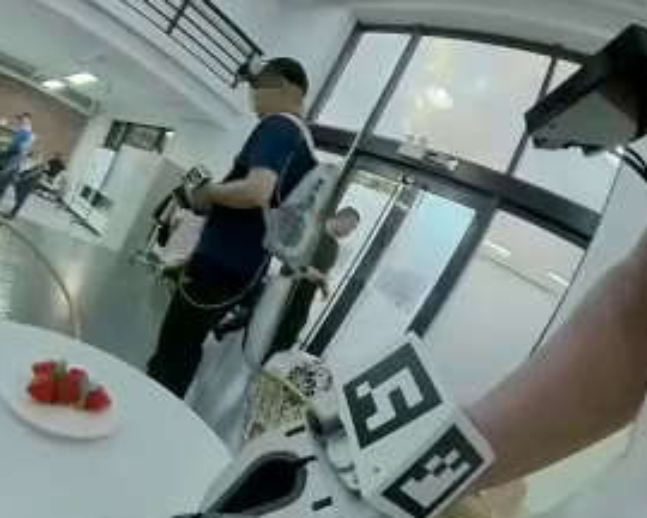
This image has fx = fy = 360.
the spot at [142, 145] distance from the spot at [27, 286] (m) = 3.90
depth of the spot at [130, 303] (m) = 2.88
depth to the spot at [29, 75] (m) = 3.85
measured depth of the spot at [142, 145] (m) = 5.20
the spot at [226, 94] depth from viewpoint (m) = 4.74
depth to the spot at [293, 15] (m) = 5.06
the spot at [487, 128] distance from the spot at [130, 303] (m) = 3.91
